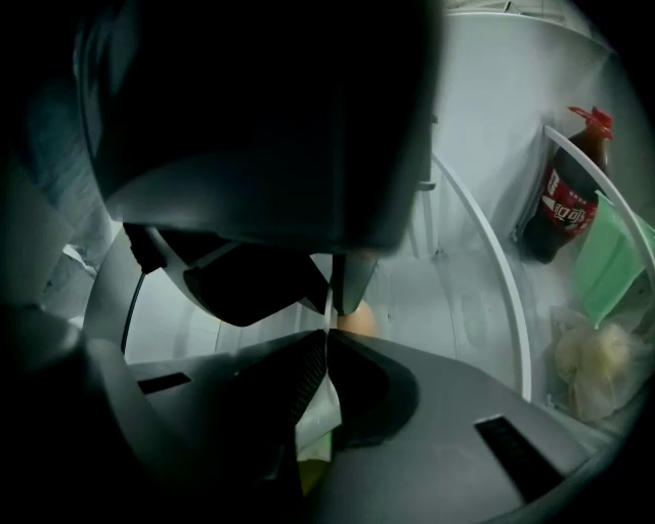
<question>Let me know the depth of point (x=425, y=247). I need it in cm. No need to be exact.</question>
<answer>~32 centimeters</answer>
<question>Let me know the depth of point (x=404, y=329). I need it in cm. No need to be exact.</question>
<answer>~32 centimeters</answer>
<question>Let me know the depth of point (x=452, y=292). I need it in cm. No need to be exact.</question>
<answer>~29 centimeters</answer>
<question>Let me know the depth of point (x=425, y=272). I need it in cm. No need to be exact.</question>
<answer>~35 centimeters</answer>
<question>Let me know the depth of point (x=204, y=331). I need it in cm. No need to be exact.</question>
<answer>~17 centimeters</answer>
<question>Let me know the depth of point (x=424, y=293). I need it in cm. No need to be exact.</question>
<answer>~33 centimeters</answer>
